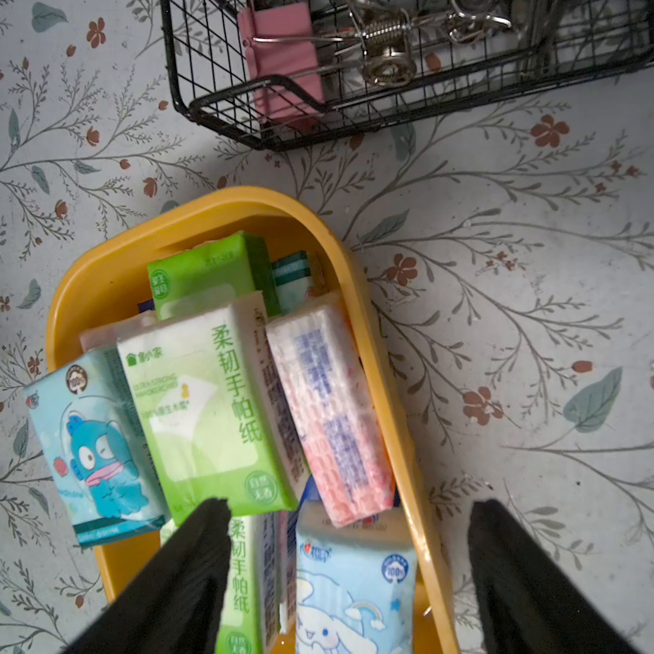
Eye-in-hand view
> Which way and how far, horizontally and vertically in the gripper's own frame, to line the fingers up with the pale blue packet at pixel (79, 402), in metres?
left 0.114m, down 0.023m
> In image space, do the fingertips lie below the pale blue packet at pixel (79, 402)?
yes
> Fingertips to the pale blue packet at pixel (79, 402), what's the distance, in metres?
0.133m
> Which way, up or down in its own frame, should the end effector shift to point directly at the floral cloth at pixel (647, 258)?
up
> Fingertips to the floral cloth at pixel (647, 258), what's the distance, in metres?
0.171m
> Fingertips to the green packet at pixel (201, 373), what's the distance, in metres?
0.080m
